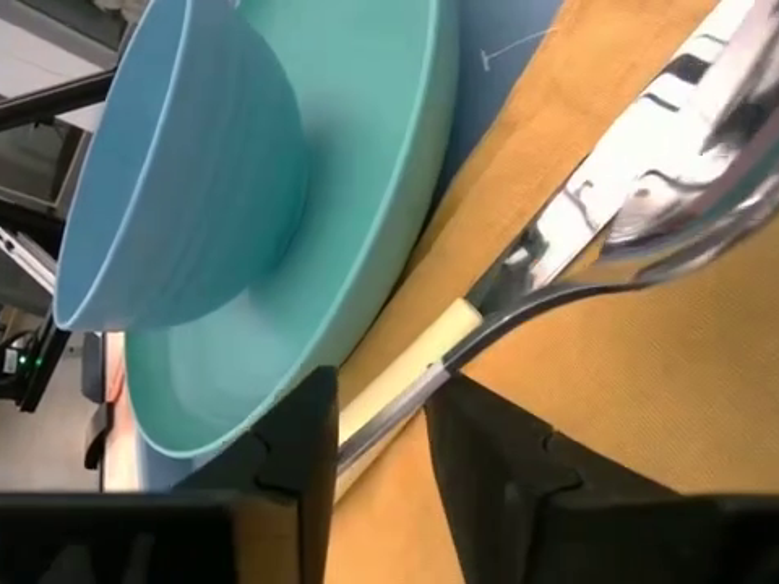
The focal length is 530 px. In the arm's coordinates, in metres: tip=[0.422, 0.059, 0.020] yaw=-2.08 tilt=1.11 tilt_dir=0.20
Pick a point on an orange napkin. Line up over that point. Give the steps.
Orange napkin: pixel (716, 390)
Spot straight below the gripper: (468, 400)
Offset right in the picture ≈ 0.050 m
Offset up in the picture ≈ -0.006 m
Picture right, in the arm's axes = (cos(yaw), sin(yaw)) = (cos(-2.08), sin(-2.08)) = (-0.487, -0.873)
Picture up, in the arm's axes = (-sin(yaw), cos(yaw)) = (0.873, -0.487)
Move = offset right · picture right + offset up · picture up = 0.050 · (-0.487, -0.873) + (-0.006) · (0.873, -0.487) = (-0.030, -0.041) m
Target = tip + move = (0.422, 0.059) + (-0.030, -0.041) = (0.392, 0.018) m
Length of the move = √((-0.030)² + (-0.041)²) = 0.051 m
Lined up before moving (within 0.02 m)? 0.051 ≥ 0.02, so no
